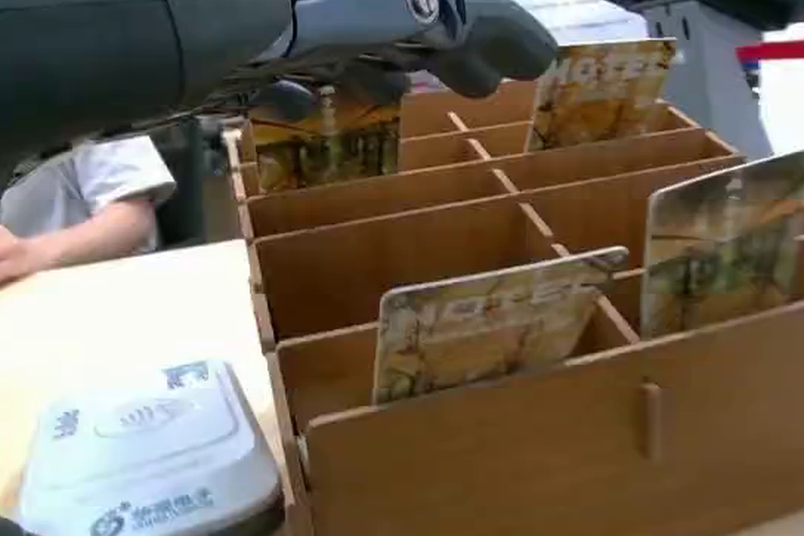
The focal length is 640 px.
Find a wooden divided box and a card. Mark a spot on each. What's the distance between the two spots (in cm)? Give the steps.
Wooden divided box: pixel (498, 489), depth ~ 16.9 cm
Card: pixel (482, 327), depth ~ 14.1 cm
Gap in the image plane ~ 4.8 cm
Depth gap = 16.9 - 14.1 = 2.8 cm
Distance = sqrt(gap in the image plane**2 + depth gap**2) = sqrt(4.8**2 + 2.8**2) = 5.6 cm
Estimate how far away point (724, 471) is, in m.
0.185
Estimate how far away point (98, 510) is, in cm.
19.7
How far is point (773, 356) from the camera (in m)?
0.180
